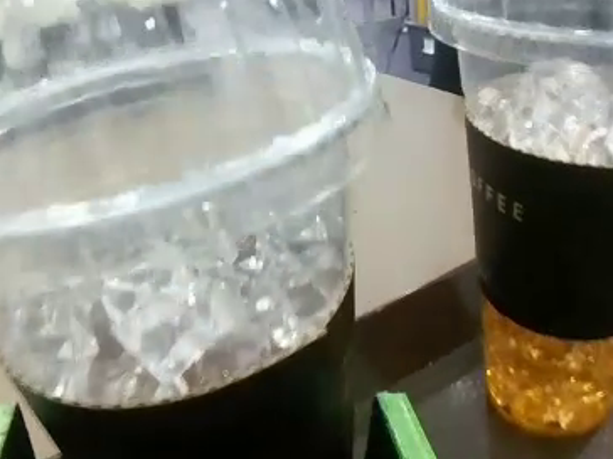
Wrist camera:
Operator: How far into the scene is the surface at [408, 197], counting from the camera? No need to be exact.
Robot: 0.39 m.
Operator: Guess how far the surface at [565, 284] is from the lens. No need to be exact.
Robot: 0.16 m.
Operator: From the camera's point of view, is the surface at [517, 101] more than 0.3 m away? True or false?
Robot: False.
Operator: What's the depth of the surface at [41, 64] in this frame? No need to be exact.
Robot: 0.08 m.
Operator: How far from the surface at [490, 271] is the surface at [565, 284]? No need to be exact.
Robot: 0.03 m.
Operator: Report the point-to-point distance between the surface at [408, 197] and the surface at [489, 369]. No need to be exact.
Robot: 0.18 m.
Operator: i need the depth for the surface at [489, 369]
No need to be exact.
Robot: 0.22 m.
